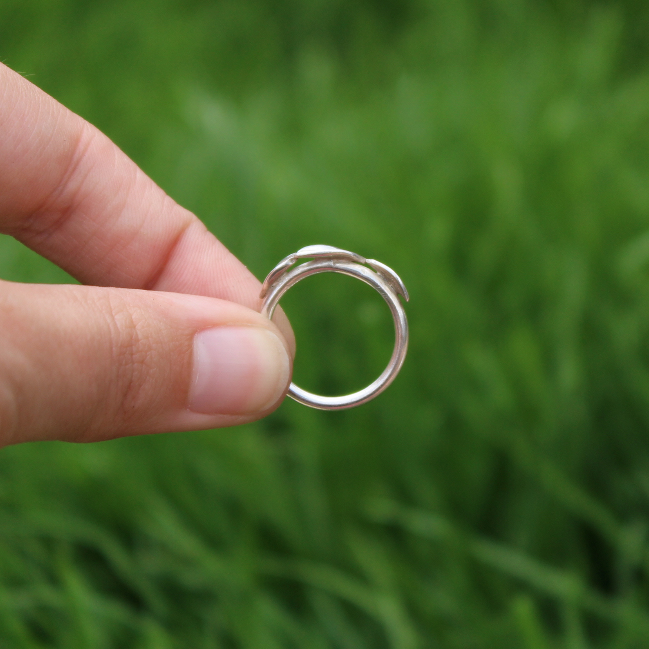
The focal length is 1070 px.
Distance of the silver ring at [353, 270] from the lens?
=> 5.7 in
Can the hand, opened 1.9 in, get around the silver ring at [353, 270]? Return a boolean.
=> true
